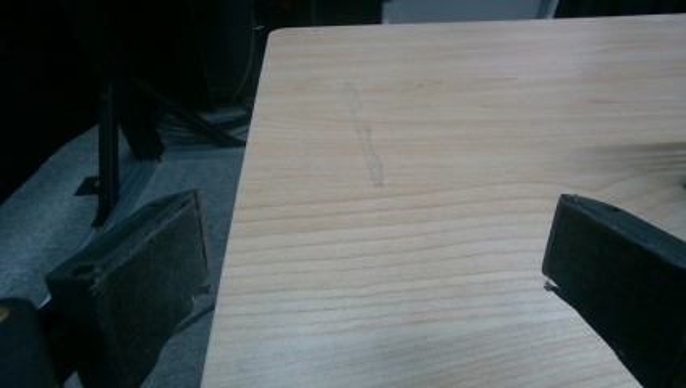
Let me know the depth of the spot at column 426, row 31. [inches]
17.3 in
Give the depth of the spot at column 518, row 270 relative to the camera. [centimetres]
16.3 cm
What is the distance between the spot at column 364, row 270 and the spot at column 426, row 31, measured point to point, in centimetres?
37.6 cm
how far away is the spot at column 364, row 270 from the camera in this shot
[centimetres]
16.5 cm
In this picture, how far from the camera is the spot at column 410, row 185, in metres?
0.210 m
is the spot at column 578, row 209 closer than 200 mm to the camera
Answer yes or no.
yes
